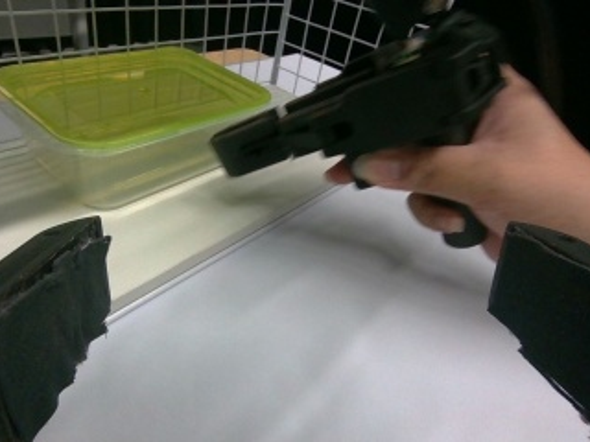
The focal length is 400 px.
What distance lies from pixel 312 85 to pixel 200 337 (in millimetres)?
373

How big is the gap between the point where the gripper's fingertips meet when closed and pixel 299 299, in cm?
11.9

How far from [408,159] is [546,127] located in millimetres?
59

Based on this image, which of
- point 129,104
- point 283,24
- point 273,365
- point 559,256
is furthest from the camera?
point 283,24

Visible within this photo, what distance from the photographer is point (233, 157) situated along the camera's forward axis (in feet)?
0.698

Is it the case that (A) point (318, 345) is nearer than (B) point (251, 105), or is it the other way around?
(A) point (318, 345)

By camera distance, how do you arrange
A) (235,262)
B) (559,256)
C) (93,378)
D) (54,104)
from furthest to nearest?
1. (54,104)
2. (235,262)
3. (93,378)
4. (559,256)

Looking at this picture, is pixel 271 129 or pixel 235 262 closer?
pixel 271 129

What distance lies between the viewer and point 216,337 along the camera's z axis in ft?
0.636

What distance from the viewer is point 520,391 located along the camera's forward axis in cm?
21.3

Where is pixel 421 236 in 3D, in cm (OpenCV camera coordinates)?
(9.2, 1.2, 30.4)

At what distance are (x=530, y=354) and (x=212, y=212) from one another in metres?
0.192

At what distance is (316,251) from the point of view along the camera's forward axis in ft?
0.863

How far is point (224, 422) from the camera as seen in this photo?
6.42 inches

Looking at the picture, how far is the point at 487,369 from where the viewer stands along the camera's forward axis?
21.9 cm

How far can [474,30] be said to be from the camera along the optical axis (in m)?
0.162

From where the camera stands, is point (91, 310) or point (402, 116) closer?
point (91, 310)

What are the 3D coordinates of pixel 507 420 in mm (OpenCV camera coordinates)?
(100, 95, 197)

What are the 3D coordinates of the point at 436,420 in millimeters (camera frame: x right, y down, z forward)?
(64, 92, 188)

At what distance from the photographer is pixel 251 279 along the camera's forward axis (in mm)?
231

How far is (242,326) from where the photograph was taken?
203mm

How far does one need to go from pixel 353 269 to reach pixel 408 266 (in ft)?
0.137

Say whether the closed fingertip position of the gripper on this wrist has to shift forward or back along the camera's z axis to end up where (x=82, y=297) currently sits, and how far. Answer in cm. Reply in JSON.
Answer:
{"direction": "back", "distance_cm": 3.9}

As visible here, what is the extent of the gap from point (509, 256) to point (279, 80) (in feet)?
1.405

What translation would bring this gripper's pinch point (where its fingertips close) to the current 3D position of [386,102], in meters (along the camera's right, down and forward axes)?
(0.037, -0.057, 0.056)

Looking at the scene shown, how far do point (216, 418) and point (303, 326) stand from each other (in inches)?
2.61

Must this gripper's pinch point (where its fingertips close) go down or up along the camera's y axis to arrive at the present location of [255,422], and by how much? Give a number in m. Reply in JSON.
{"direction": "down", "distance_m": 0.077}
